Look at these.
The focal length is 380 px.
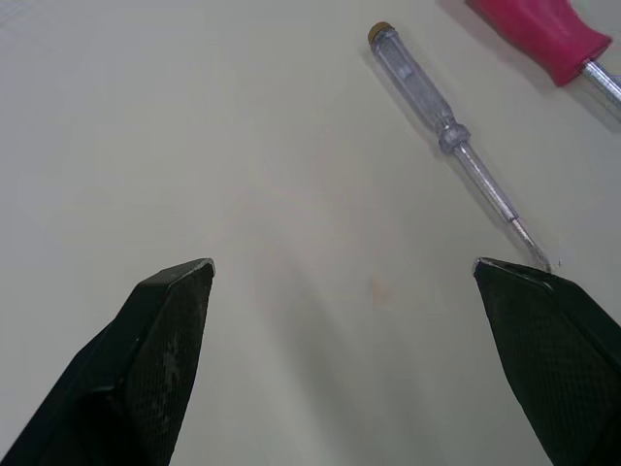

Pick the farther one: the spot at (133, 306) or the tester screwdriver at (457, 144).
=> the tester screwdriver at (457, 144)
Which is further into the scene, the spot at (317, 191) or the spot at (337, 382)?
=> the spot at (317, 191)
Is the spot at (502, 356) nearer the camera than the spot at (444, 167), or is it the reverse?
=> the spot at (502, 356)
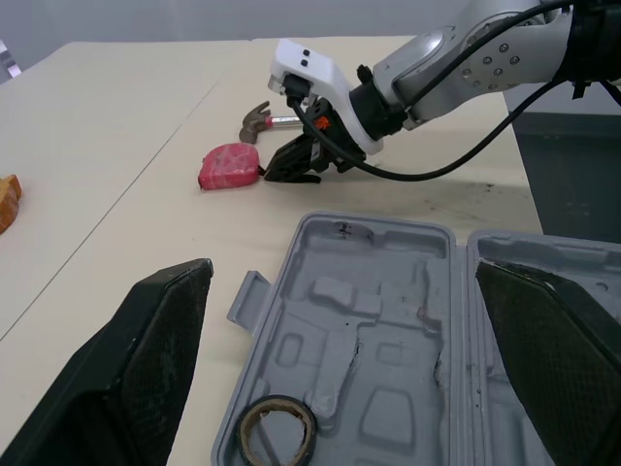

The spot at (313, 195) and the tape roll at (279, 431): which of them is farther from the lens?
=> the spot at (313, 195)
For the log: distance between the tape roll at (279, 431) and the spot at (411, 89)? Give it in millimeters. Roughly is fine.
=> 241 mm
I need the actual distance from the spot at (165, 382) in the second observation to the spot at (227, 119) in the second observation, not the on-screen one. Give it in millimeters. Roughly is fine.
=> 450 mm
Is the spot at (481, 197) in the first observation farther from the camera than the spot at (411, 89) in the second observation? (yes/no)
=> no
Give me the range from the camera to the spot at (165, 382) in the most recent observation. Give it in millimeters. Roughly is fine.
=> 70 mm
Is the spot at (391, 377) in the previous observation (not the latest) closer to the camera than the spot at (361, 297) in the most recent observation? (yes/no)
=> yes
